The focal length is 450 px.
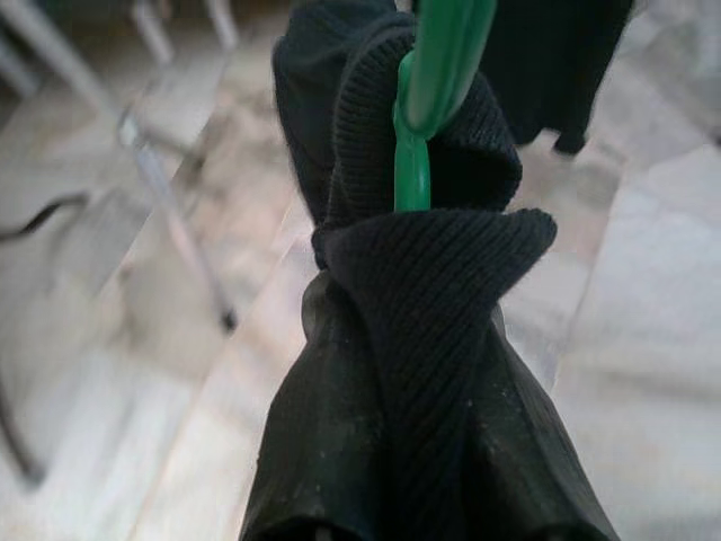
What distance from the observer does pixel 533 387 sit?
0.06 meters

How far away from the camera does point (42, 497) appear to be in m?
0.70

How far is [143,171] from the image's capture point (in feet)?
2.15

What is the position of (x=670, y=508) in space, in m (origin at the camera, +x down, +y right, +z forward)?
(0.319, 0.420, 0.606)

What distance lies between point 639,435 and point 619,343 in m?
0.15

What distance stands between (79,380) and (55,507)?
0.20 meters

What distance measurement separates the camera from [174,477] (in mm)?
691

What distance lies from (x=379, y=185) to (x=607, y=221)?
90.1cm

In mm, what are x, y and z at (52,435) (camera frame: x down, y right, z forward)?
(272, -516, 750)

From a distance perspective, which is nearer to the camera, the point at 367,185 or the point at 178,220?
the point at 367,185

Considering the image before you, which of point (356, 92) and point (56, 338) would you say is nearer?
point (356, 92)

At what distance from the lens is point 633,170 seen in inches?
35.14

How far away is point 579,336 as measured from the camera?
744 millimetres

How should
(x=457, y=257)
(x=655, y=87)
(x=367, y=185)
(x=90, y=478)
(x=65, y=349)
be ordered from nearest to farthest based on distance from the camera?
(x=457, y=257) → (x=367, y=185) → (x=90, y=478) → (x=65, y=349) → (x=655, y=87)

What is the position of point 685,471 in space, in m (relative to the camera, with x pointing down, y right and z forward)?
(0.282, 0.462, 0.636)

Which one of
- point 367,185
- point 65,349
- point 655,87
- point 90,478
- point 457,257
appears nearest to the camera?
point 457,257

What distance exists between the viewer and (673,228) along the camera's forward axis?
832 mm

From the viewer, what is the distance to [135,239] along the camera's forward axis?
2.989ft

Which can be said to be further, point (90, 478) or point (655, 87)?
point (655, 87)

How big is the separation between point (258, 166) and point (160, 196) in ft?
1.06

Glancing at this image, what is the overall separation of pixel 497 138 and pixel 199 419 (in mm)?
757

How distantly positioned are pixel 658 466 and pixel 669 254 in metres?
0.38

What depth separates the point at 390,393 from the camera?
0.184 ft
